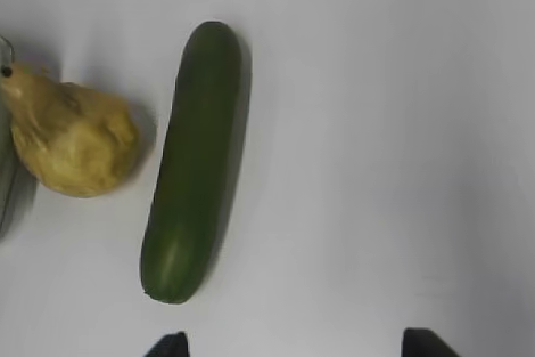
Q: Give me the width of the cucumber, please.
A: 4.0 cm.
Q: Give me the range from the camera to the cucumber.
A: 32.7 cm.
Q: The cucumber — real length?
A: 17.7 cm.
